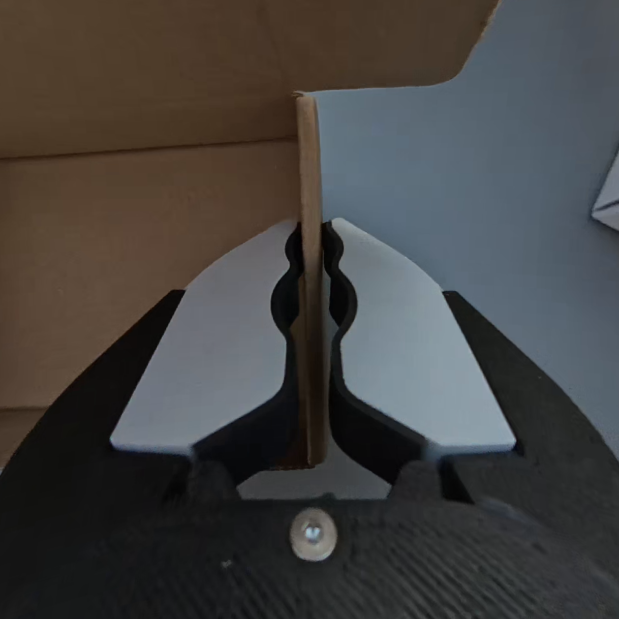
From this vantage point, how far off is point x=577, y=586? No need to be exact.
I'd estimate 5 centimetres.
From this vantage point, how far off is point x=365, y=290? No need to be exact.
I'd estimate 10 centimetres.
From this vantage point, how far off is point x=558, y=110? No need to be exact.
I'd estimate 17 centimetres.
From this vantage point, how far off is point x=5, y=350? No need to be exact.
I'd estimate 17 centimetres.
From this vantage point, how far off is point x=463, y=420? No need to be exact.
I'd estimate 7 centimetres.
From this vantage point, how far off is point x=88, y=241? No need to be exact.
I'd estimate 16 centimetres.
